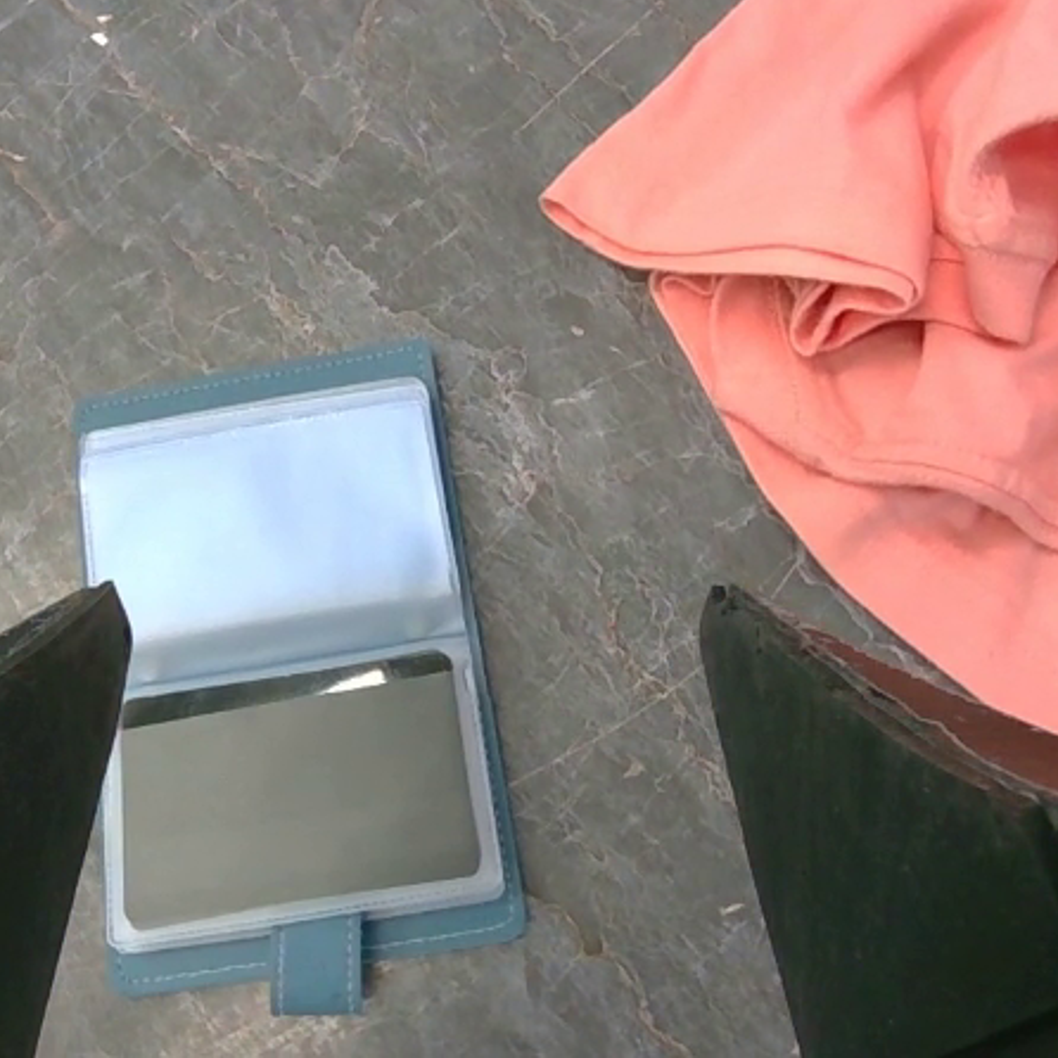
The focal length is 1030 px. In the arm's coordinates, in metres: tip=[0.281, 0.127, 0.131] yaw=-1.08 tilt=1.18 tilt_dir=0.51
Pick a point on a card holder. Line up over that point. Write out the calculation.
Card holder: pixel (304, 814)
Where the gripper would land: (437, 690)
Gap right in the image ≈ -0.032 m
Gap up in the image ≈ -0.030 m
Image right, in the arm's axes = (cos(yaw), sin(yaw)) = (cos(-1.08), sin(-1.08)) = (0.471, -0.882)
Image up, in the arm's axes = (-sin(yaw), cos(yaw)) = (0.882, 0.471)
Move = gap right × image right + gap up × image up = -0.032 × (0.471, -0.882) + (-0.030) × (0.882, 0.471) = (-0.042, 0.014) m
New position = tip + move = (0.281, 0.127) + (-0.042, 0.014) = (0.239, 0.141) m
Length of the move = √((-0.042)² + 0.014²) = 0.044 m
Lined up before moving (within 0.02 m)? 0.044 ≥ 0.02, so no
